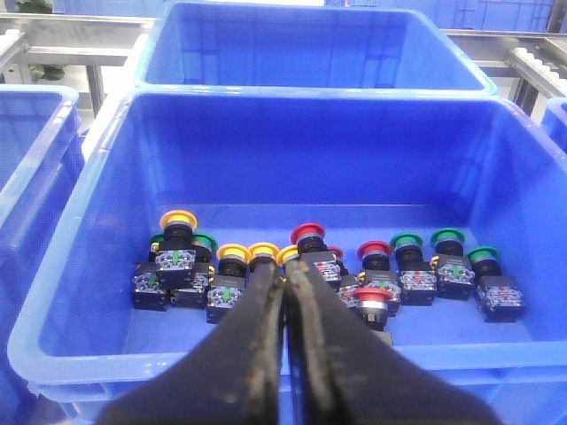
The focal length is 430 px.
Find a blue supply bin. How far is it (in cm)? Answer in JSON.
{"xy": [204, 43], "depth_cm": 75.4}
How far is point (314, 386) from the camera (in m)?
0.076
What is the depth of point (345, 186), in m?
0.559
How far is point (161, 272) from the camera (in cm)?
40.6
